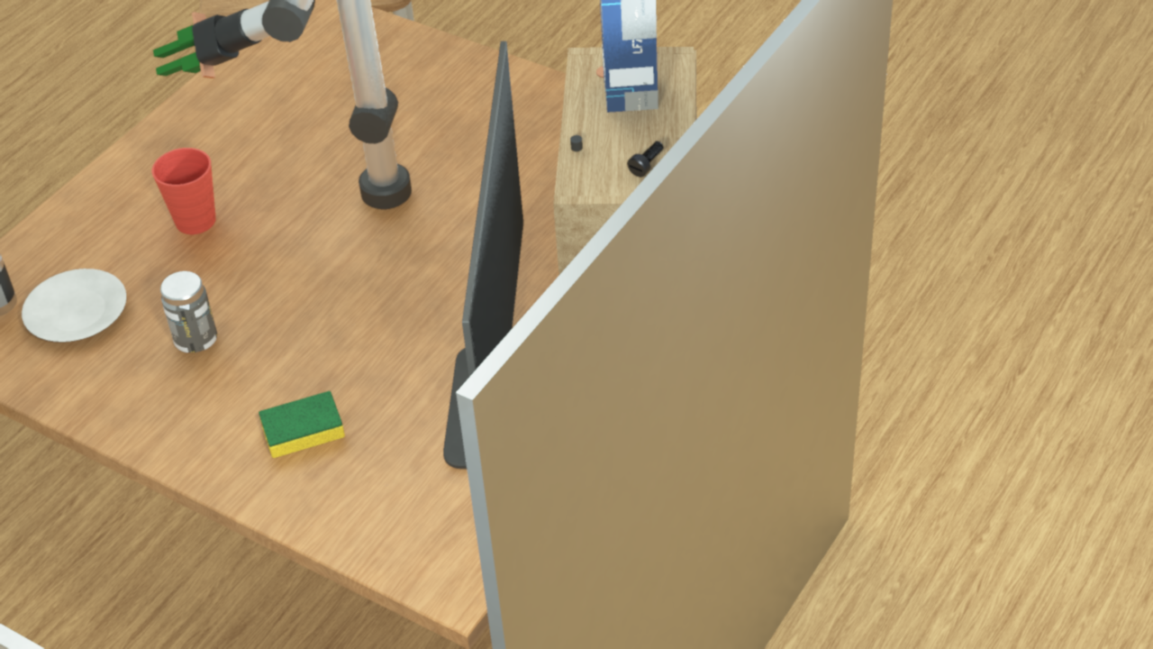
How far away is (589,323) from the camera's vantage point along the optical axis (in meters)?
2.06

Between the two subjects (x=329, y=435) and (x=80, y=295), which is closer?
(x=329, y=435)

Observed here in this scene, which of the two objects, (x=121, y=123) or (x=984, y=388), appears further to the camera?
(x=121, y=123)

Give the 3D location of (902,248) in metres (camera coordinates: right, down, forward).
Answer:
(0.683, -0.160, 3.878)

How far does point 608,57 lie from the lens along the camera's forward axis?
248.8cm

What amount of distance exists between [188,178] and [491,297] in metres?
0.77

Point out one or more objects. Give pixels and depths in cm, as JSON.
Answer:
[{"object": "bolt", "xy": [644, 159], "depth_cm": 243.8}, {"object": "plate", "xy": [74, 305], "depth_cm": 267.6}]

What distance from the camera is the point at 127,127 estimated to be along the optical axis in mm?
4298

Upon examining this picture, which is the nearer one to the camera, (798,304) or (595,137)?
(595,137)

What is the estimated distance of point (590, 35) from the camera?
4458 millimetres

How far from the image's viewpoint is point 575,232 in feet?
8.07

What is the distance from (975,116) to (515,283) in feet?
6.53

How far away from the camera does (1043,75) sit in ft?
13.98

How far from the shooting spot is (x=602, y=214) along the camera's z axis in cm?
243.5

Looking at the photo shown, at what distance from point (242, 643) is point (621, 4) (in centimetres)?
143.5

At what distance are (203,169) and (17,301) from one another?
0.33 m

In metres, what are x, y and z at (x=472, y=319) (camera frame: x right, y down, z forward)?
(-0.115, -0.005, 2.043)

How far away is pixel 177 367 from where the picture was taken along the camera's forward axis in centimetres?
258.2
